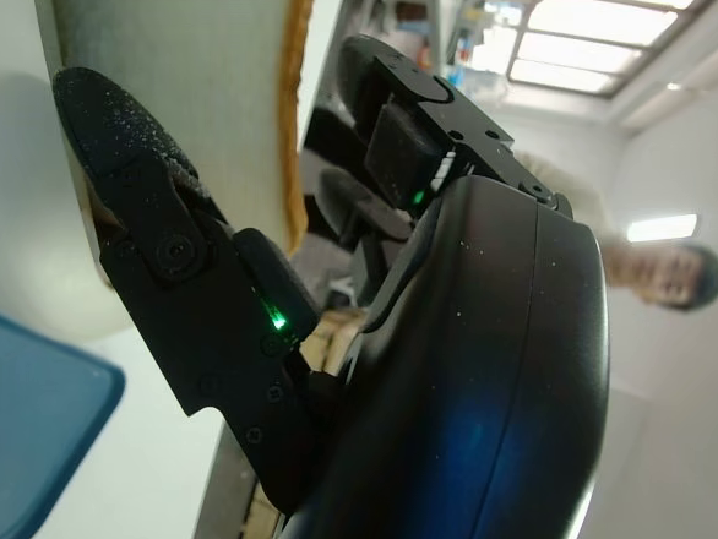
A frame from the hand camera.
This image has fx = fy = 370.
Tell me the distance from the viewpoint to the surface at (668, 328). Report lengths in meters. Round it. 2.56
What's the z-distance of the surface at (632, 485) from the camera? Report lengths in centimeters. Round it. 244
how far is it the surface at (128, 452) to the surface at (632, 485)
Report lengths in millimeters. 3116
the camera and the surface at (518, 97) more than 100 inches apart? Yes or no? yes
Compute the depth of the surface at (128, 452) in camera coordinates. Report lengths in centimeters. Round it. 41
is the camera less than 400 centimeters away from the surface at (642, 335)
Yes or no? yes
